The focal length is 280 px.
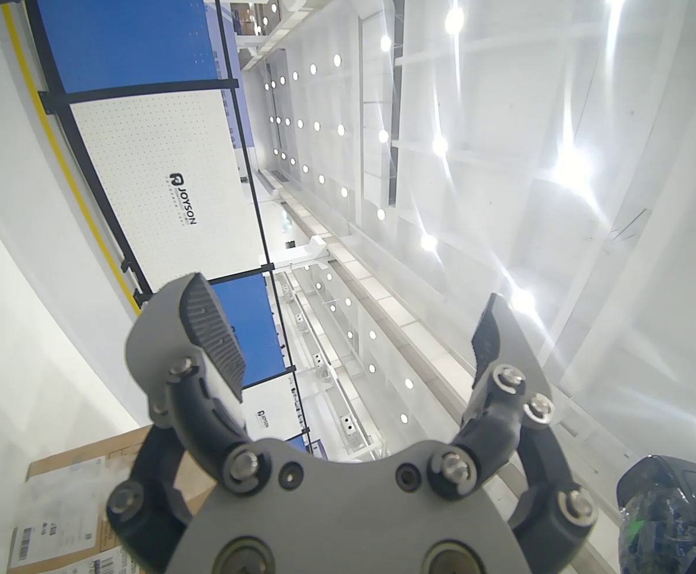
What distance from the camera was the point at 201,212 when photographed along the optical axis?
83.88 inches

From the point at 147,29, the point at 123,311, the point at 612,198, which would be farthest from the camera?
the point at 612,198

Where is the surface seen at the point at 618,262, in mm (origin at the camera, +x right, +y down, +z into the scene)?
(3090, -271, 3004)

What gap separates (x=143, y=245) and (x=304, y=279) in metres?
6.732

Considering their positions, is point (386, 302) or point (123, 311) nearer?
point (123, 311)

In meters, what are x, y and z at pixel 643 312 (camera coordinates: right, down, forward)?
(3.231, 0.284, 2.825)

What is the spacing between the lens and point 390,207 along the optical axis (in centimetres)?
605.7

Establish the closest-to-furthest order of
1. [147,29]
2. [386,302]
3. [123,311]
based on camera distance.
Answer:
[147,29], [123,311], [386,302]

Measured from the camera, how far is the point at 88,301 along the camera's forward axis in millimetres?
1640

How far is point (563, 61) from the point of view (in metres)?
2.749

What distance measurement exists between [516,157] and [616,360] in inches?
112.16

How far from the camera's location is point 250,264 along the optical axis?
8.200 feet

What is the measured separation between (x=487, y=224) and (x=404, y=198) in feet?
6.175

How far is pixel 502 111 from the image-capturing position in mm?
3514

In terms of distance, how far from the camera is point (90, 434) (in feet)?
1.463

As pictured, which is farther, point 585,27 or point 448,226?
point 448,226

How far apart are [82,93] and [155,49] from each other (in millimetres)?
537

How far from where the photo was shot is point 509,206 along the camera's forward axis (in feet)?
12.810

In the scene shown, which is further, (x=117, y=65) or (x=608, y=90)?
(x=608, y=90)

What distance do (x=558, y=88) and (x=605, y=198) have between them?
135.8cm

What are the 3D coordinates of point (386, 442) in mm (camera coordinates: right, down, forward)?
(845, 3454, 6176)

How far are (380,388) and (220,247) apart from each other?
5624 millimetres

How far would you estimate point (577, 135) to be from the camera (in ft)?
9.628
